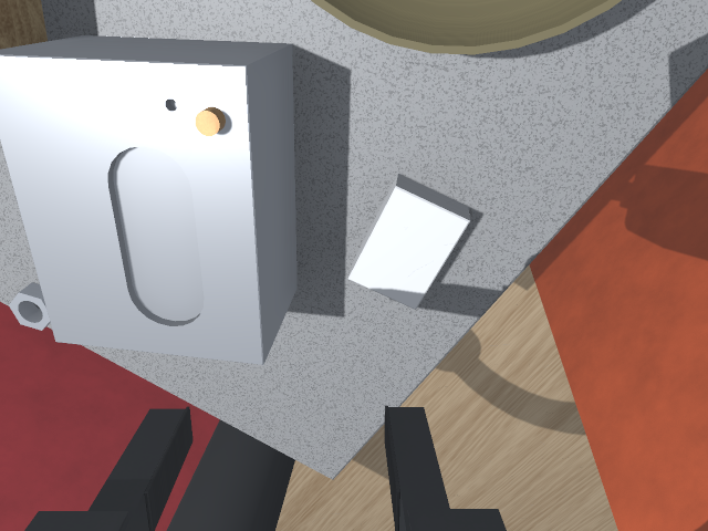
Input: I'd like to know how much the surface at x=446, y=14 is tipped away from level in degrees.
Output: 52
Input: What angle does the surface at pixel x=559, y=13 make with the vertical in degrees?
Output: 23
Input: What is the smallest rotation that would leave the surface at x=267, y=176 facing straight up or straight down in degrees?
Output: 90
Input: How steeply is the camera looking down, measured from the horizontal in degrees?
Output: 61
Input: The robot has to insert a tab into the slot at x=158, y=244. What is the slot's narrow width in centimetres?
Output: 4
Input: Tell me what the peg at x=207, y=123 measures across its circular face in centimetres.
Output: 1
